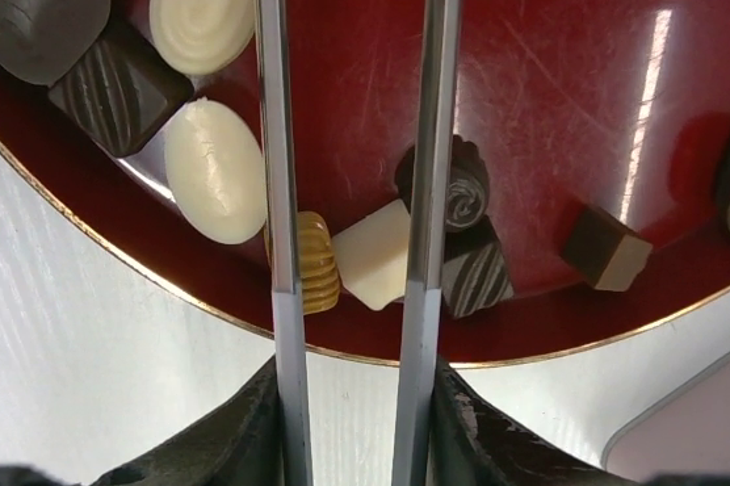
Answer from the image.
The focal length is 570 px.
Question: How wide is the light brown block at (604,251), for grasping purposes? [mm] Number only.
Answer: 25

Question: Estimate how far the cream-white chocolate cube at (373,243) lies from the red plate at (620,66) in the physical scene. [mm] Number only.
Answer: 92

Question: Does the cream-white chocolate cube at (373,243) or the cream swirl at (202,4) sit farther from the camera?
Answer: cream-white chocolate cube

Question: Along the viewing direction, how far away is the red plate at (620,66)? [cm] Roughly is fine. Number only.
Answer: 17

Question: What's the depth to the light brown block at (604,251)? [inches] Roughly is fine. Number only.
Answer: 7

